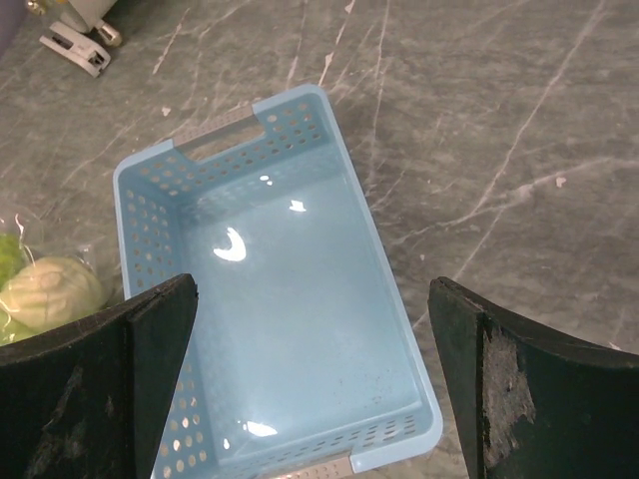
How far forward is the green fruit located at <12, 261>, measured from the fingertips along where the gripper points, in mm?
145 millimetres.
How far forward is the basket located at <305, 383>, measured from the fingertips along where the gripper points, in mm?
38 millimetres.
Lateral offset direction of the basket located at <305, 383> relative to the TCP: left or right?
Left.
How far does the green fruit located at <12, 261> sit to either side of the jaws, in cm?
Left 31.3 centimetres.
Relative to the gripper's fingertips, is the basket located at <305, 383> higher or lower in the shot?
Lower.
